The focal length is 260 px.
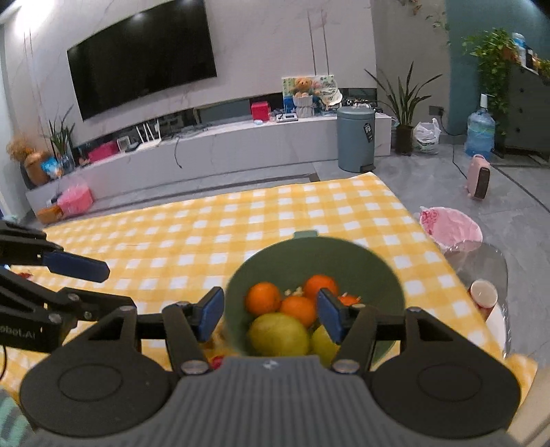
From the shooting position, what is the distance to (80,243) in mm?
557

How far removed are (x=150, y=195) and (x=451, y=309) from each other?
1852 mm

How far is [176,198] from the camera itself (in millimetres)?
1596

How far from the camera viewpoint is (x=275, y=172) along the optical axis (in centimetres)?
169.9

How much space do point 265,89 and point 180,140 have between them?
2.329 ft

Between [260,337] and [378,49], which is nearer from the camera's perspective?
[260,337]

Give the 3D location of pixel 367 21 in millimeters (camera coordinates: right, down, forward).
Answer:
(699, -1549, 1314)

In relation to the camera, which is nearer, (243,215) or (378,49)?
(243,215)

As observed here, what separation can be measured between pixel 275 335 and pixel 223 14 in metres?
1.944

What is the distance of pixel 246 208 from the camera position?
570 millimetres

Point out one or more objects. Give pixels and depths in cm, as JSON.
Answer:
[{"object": "oranges", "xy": [263, 298], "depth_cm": 30.2}, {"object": "pink-lined bin", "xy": [450, 229], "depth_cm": 74.9}, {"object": "red cup", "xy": [483, 294], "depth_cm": 43.1}]

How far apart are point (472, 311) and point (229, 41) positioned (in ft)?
6.331

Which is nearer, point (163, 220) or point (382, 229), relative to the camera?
point (382, 229)

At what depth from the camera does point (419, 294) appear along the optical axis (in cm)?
32.2

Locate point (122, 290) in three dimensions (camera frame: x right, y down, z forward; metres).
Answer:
(-0.275, 0.105, 0.407)

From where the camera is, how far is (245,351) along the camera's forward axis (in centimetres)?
23.6

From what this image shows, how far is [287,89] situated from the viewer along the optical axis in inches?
64.79

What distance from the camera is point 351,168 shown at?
5.131 ft
